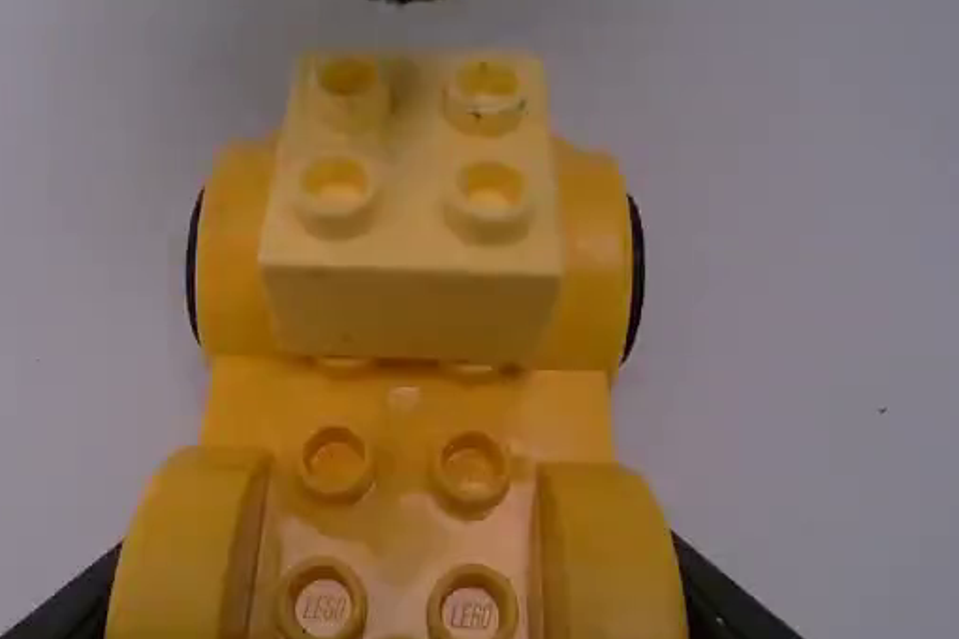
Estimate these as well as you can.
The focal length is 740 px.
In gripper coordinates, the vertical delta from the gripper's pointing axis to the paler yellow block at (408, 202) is 5 centimetres up.
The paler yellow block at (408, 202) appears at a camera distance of 8 centimetres.
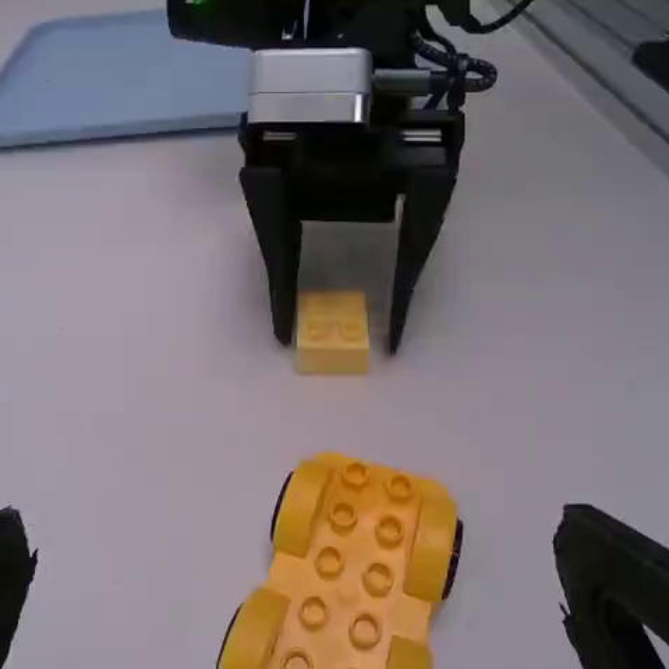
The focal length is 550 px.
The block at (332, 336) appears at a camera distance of 25 centimetres.
